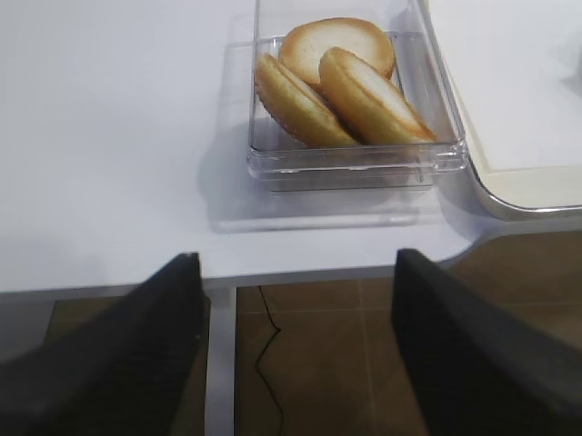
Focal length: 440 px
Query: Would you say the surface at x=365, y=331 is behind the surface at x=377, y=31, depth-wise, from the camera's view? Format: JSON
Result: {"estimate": true}
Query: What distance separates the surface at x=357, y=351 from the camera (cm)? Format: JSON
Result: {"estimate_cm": 108.6}
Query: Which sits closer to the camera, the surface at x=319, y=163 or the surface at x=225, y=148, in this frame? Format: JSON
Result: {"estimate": "surface at x=319, y=163"}
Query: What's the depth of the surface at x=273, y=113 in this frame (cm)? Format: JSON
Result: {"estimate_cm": 27.6}
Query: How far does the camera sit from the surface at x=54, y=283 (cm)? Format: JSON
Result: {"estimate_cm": 28.6}
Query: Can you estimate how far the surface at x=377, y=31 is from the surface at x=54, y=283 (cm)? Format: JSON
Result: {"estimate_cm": 31.4}
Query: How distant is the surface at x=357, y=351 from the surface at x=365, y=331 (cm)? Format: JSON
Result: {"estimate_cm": 5.3}
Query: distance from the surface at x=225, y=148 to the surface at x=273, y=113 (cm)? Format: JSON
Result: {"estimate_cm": 8.0}
